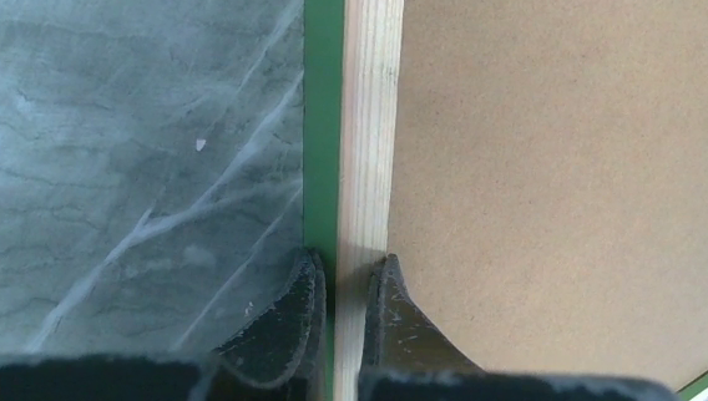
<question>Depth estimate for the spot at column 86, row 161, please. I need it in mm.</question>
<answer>Roughly 115 millimeters</answer>
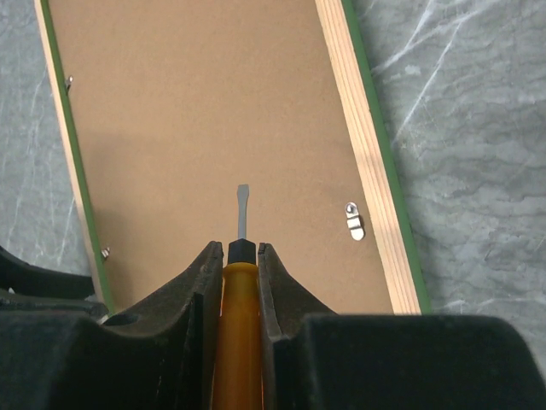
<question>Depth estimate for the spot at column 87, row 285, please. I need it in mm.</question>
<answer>Roughly 406 millimeters</answer>
